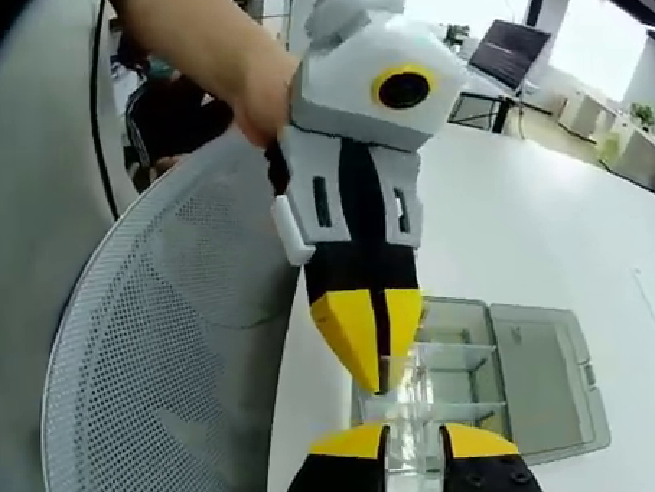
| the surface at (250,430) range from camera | 241 millimeters |
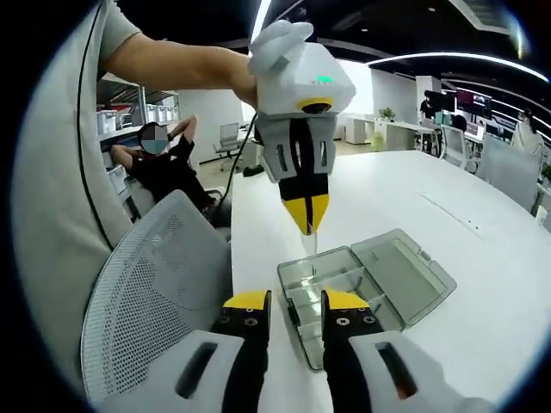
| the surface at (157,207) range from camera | 241 millimeters |
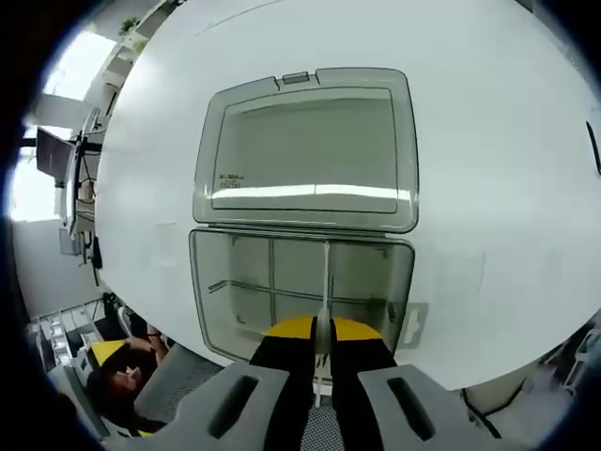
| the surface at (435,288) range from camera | 143 millimeters |
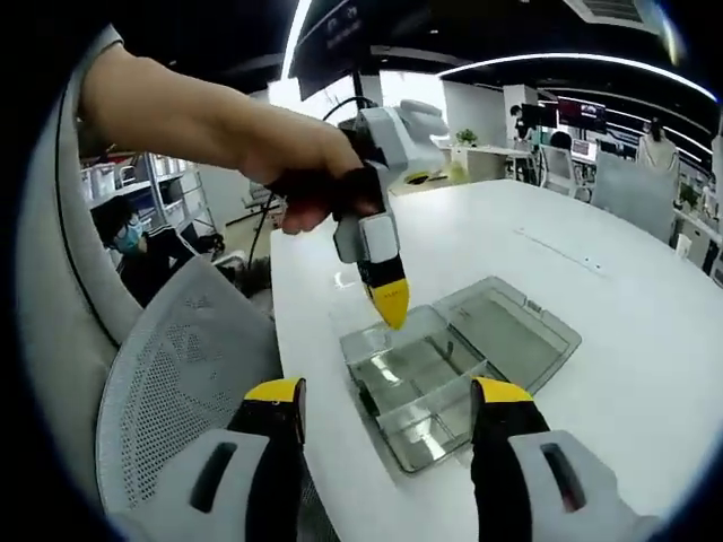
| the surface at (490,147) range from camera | 3732 millimeters |
